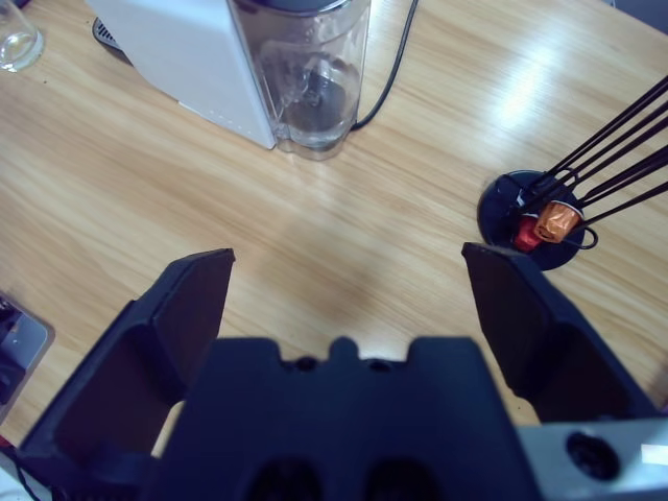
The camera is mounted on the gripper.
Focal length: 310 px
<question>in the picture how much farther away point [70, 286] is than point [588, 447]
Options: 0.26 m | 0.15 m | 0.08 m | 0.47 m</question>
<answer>0.26 m</answer>
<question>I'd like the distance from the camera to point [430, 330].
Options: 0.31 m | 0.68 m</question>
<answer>0.31 m</answer>
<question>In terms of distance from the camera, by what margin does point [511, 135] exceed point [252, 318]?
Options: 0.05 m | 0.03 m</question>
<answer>0.05 m</answer>
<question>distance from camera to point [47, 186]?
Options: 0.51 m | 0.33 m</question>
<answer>0.33 m</answer>
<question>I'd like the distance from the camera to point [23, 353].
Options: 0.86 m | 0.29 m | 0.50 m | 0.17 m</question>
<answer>0.29 m</answer>
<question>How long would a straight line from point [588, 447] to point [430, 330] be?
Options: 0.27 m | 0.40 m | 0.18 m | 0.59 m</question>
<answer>0.27 m</answer>
